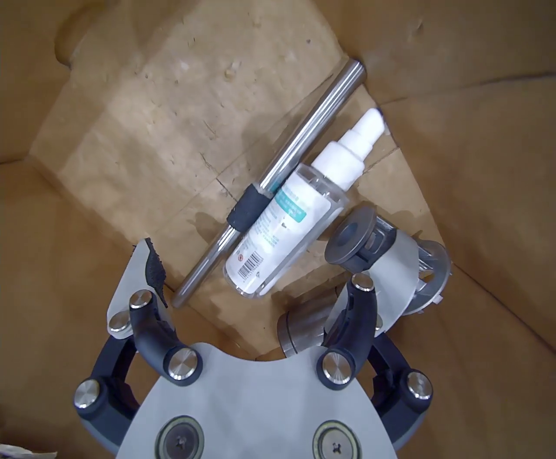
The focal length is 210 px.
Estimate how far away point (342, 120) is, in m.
0.130
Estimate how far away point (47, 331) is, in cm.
11.2
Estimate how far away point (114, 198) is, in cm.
16.3
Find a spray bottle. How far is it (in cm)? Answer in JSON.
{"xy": [311, 198], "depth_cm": 11.9}
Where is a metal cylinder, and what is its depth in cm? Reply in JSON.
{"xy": [300, 327], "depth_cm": 16.2}
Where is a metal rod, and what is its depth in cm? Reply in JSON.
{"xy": [350, 77], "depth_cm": 11.1}
